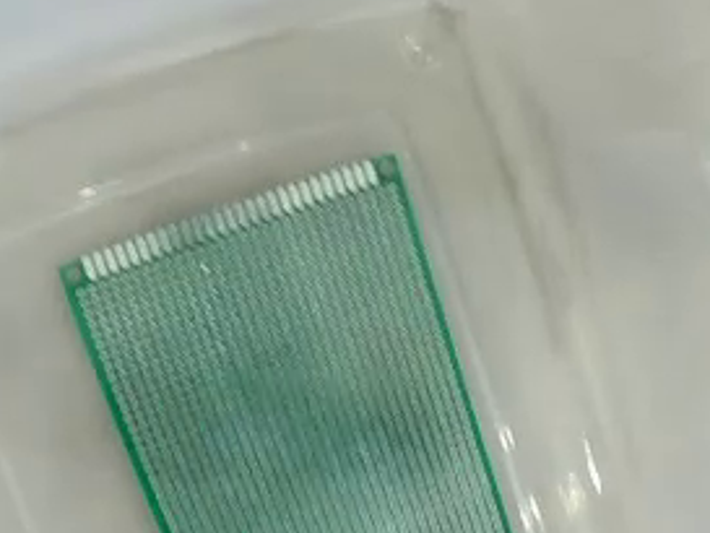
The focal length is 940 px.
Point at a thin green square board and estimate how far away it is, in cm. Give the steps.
Position in the image: (269, 331)
Edge pixels: (144, 492), (464, 376)
Size in pixels = √((464 − 144)² + (492 − 376)²) = 340 px
Real size ≈ 8.0 cm
Distance from the camera = focal length × real size / size in pixels = 940 × 8.0 / 340 = 22.1 cm
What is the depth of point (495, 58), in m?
0.211
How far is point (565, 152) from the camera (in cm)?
22.0
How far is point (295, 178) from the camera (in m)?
0.205
